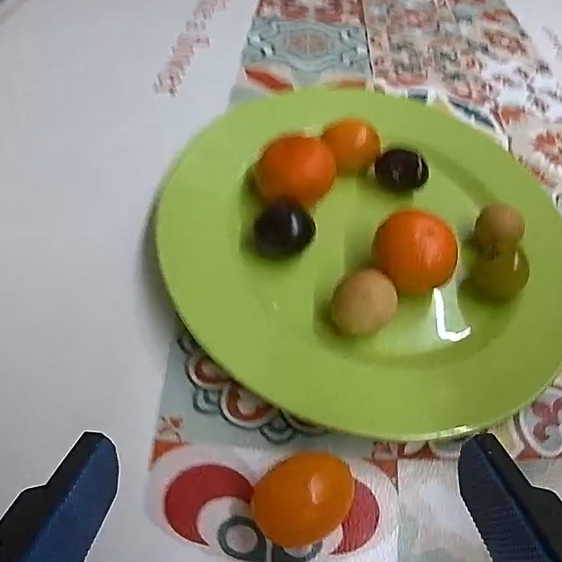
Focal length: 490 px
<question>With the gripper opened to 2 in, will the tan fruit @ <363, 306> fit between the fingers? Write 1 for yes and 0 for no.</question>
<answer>1</answer>
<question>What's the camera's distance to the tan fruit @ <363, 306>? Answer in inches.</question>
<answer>Approx. 7.8 in.</answer>
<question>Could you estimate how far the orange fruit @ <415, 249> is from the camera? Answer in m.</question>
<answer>Approx. 0.206 m.</answer>
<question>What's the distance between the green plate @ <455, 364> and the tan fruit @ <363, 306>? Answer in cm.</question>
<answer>Approx. 5.0 cm.</answer>
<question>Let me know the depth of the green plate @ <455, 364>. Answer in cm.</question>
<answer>Approx. 20.6 cm.</answer>
